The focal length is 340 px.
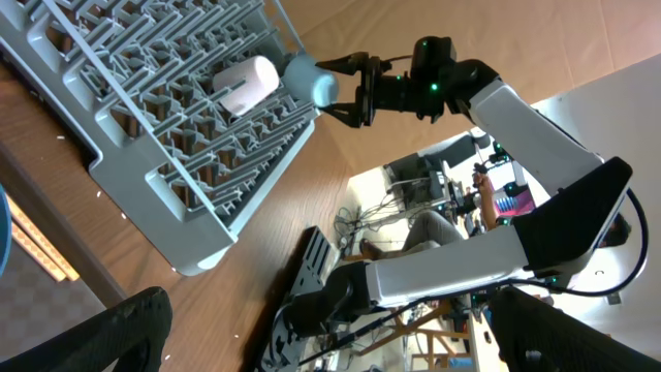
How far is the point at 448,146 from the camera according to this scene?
346.9cm

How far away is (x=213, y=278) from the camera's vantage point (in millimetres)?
441

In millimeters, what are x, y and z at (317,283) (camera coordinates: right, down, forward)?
(-28, 175, 603)

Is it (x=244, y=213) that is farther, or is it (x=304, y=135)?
(x=304, y=135)

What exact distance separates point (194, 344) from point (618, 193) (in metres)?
0.485

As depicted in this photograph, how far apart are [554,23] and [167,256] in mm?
840

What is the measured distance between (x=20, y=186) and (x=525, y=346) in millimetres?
389

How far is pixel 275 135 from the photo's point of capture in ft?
2.030

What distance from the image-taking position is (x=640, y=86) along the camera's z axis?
258.3 cm

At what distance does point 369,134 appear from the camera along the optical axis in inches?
36.71

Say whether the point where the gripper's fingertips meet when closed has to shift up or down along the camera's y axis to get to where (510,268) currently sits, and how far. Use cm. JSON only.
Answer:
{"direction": "down", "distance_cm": 5.6}

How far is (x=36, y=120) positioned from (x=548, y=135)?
0.558 metres

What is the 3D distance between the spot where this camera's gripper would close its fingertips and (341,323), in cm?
42.0

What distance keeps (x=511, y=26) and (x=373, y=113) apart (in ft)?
1.366

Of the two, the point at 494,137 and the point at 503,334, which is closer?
the point at 503,334

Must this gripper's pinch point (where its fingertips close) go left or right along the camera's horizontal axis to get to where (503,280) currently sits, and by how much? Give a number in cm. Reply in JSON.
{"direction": "right", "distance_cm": 19.3}

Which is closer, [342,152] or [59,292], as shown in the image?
[59,292]

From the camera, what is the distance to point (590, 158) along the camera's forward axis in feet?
1.219

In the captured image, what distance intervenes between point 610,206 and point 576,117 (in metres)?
3.084

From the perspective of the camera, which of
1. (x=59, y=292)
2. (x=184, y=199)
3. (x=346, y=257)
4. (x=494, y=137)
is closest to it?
(x=59, y=292)

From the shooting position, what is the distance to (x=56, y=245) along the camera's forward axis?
30.1 centimetres

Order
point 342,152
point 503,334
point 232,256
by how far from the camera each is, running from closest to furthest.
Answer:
point 503,334
point 232,256
point 342,152

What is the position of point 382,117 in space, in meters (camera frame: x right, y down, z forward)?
(0.133, -0.185, 0.898)

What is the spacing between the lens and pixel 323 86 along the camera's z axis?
0.584 m

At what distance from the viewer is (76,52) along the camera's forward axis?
0.293 metres

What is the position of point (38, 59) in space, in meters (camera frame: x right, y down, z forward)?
(-0.263, -0.114, 0.297)

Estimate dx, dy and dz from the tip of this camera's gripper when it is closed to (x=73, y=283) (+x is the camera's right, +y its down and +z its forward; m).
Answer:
(-0.235, 0.055, 0.207)
